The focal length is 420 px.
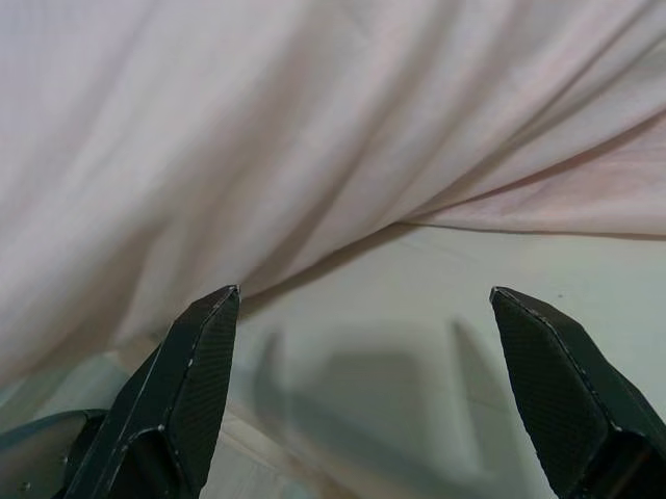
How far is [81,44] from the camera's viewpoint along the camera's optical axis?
10.8 cm

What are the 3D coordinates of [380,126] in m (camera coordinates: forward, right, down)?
(0.132, 0.015, -0.037)

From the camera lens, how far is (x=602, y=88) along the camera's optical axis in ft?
0.562

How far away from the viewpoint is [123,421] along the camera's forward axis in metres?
0.067

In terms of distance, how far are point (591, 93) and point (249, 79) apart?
5.66 inches

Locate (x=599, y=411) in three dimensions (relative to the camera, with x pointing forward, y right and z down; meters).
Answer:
(0.069, 0.044, 0.028)

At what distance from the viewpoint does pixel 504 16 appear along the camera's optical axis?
0.127m

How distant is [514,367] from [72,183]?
11.9 centimetres

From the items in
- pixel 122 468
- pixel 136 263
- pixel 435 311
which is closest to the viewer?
pixel 122 468

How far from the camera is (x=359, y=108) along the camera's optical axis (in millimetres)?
122

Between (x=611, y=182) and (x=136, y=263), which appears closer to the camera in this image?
(x=136, y=263)

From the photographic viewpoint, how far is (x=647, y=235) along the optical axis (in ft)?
0.551

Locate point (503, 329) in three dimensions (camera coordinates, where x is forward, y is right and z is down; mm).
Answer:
(106, 43, 22)

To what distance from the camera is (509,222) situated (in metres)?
0.181

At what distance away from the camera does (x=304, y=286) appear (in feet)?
0.624

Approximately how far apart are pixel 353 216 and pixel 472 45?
2.89 inches

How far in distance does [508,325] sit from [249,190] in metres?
0.081

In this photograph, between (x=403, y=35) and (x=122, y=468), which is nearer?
(x=122, y=468)

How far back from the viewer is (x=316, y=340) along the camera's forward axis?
173 millimetres

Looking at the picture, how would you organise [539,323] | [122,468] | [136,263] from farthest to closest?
[136,263] > [539,323] > [122,468]

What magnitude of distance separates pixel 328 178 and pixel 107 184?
63 mm

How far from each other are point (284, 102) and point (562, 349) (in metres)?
0.088

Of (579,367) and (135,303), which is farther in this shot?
(135,303)
